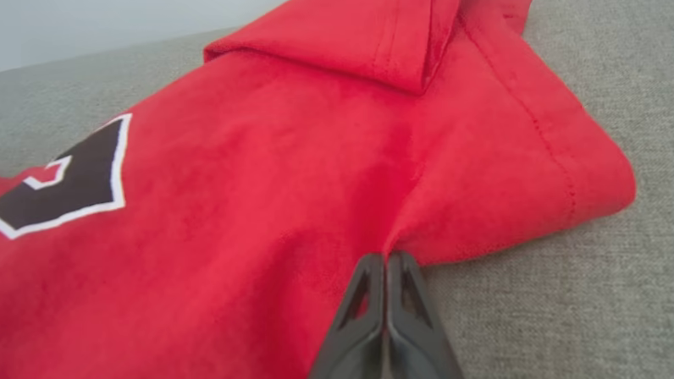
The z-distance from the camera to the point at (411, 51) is 0.165 m.
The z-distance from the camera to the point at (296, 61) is 0.185 m.
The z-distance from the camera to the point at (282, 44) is 0.181 m.
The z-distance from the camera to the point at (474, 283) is 0.113 m.
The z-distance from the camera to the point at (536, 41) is 0.200 m.
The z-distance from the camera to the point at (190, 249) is 0.135 m.
